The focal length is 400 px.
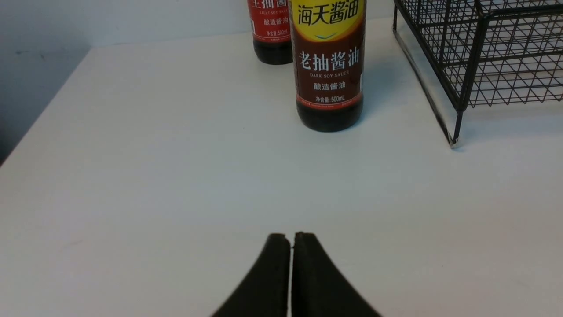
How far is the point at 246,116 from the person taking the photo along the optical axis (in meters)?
0.417

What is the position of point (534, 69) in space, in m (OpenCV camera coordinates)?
(0.269, -0.101, 0.428)

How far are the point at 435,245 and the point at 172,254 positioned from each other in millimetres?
188

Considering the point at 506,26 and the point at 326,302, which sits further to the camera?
the point at 506,26

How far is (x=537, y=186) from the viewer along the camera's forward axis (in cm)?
30.8

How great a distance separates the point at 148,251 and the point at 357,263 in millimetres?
154

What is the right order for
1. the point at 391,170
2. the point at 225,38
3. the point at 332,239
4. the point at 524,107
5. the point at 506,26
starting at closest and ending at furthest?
1. the point at 332,239
2. the point at 391,170
3. the point at 524,107
4. the point at 506,26
5. the point at 225,38

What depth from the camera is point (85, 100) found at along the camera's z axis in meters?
0.472

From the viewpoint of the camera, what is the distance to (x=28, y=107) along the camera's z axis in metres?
0.646

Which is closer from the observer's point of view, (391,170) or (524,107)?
(391,170)

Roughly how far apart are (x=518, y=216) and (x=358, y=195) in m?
0.114

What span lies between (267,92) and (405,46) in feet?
0.609

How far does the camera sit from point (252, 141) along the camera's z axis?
383 millimetres

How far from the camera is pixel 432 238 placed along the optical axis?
0.282 metres

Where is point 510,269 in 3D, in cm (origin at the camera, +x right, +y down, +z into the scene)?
(14.7, 6.9, 25.9)

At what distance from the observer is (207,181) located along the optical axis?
0.348 m

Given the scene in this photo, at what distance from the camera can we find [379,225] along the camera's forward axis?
29.5 centimetres

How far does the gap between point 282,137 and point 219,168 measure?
68 millimetres

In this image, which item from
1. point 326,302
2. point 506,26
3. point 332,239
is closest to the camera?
point 326,302

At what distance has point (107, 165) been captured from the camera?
0.378m

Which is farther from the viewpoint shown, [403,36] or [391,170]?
[403,36]

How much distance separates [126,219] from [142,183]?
0.133 feet

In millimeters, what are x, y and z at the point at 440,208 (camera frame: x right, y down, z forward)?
(118, 34, 301)
